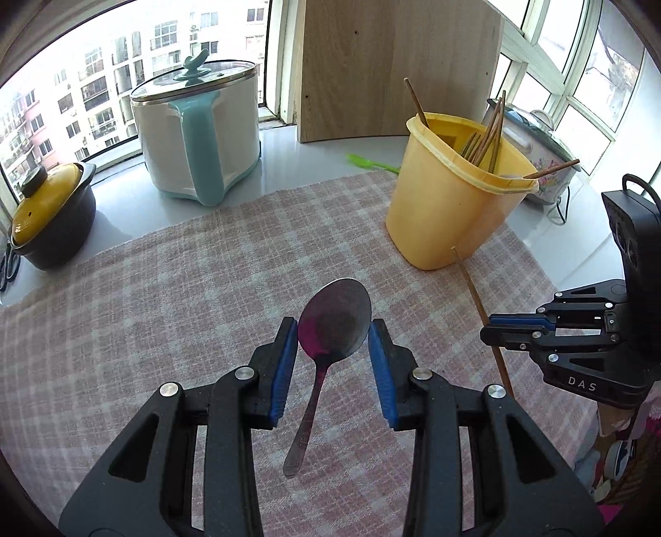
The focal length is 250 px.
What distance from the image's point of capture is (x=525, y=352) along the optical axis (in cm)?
22.3

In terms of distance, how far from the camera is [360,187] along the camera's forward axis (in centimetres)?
34.3

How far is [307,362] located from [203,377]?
0.090m

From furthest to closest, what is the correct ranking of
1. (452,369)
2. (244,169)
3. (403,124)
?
(403,124), (244,169), (452,369)

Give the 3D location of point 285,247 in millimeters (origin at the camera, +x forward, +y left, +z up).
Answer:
(264, 48, 14)

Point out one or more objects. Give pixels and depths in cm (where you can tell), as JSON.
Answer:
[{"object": "yellow lid", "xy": [49, 215]}, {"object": "yellow utensil bin", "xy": [448, 215], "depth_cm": 20.1}, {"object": "pink checked cloth", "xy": [165, 310], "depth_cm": 20.2}, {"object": "metal spoon", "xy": [334, 327], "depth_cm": 11.9}, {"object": "wooden board", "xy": [396, 66], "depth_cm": 35.8}, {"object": "green utensil", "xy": [372, 165], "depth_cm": 38.2}]

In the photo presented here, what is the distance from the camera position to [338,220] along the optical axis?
0.298 m

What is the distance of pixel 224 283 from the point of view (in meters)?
0.229

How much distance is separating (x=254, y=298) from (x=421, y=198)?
0.587 ft

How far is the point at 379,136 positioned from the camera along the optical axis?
46.3 cm

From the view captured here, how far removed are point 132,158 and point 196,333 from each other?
0.379m

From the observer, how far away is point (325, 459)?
0.153 meters

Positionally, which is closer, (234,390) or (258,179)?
(234,390)

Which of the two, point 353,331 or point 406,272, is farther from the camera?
point 406,272

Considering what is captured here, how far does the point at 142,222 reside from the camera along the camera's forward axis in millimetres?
259

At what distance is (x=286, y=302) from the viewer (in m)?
0.230

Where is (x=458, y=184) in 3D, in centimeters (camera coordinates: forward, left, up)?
(17.2, -9.7, 5.9)

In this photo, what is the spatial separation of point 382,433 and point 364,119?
0.476m
